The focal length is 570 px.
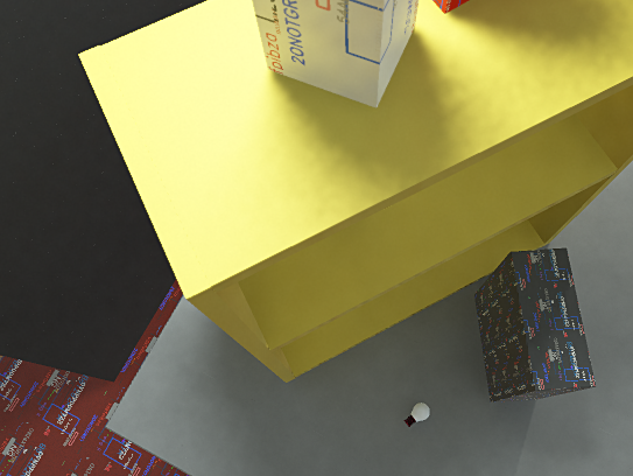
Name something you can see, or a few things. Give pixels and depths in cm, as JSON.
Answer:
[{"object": "box", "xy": [533, 328], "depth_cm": 60.3}, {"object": "bulb", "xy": [417, 414], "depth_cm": 75.5}]

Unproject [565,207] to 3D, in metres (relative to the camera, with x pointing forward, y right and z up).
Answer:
(0.728, 0.326, 0.040)

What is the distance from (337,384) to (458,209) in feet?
1.094

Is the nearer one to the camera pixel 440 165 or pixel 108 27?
pixel 440 165

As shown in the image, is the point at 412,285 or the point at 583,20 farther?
the point at 412,285

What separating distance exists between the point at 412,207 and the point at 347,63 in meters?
0.292

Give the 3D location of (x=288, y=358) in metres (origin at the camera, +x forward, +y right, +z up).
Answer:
(0.797, -0.039, -0.170)

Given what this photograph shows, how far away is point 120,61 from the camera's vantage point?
1.244ft

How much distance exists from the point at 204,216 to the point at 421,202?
31.6cm

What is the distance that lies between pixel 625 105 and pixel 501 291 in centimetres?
24.9

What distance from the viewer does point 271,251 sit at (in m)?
0.328

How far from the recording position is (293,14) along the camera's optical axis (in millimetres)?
307

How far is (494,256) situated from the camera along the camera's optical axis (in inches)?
32.59

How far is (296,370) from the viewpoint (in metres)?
0.790

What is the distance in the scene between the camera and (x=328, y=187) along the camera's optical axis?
340 millimetres

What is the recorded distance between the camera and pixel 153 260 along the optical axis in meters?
1.394

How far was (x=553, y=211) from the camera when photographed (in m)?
0.764

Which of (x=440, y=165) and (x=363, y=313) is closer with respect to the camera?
(x=440, y=165)
